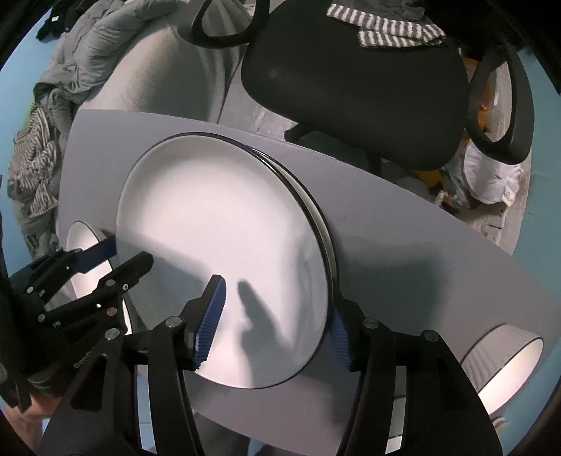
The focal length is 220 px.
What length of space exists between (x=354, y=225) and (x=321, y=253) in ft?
0.159

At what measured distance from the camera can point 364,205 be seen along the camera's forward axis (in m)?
0.125

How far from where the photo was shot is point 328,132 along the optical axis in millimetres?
338

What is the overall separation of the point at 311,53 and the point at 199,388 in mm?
545

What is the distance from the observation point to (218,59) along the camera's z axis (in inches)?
25.41

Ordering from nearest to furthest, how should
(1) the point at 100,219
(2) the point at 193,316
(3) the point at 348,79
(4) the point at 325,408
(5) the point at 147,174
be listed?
(2) the point at 193,316, (5) the point at 147,174, (4) the point at 325,408, (1) the point at 100,219, (3) the point at 348,79

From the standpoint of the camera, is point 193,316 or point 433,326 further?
point 433,326

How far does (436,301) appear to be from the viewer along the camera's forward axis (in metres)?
0.120

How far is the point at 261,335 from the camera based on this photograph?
0.117 m

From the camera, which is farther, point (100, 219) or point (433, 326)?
point (100, 219)

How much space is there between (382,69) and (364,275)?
0.358 metres

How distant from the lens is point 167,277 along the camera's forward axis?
138mm

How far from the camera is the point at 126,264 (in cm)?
11.4

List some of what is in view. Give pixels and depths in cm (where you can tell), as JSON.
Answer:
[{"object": "top plate", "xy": [224, 253], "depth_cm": 12.3}, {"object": "ribbed grey bowl", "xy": [501, 358]}]

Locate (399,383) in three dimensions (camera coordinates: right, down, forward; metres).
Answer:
(0.118, 0.145, 0.135)

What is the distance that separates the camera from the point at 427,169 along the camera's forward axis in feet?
1.001

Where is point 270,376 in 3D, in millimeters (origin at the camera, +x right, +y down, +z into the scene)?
(-2, 89, 107)

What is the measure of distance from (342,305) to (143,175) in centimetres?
13.5
